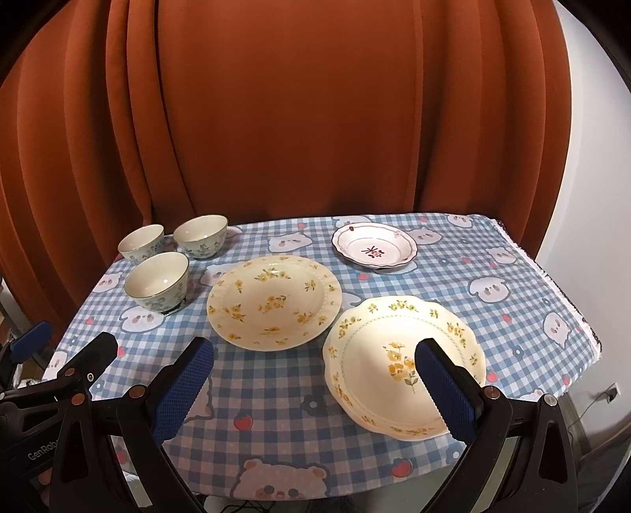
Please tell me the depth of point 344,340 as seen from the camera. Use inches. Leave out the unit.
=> 12.0
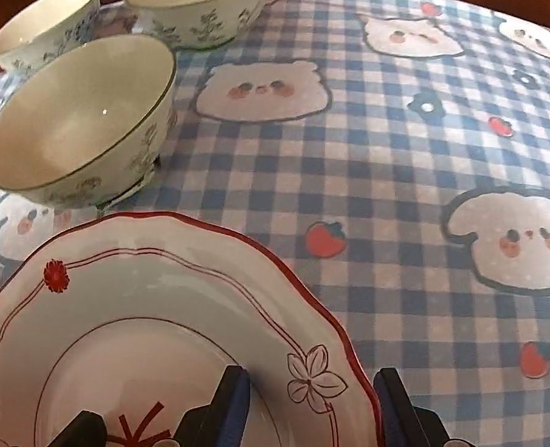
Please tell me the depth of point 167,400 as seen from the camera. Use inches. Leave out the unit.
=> 4.9
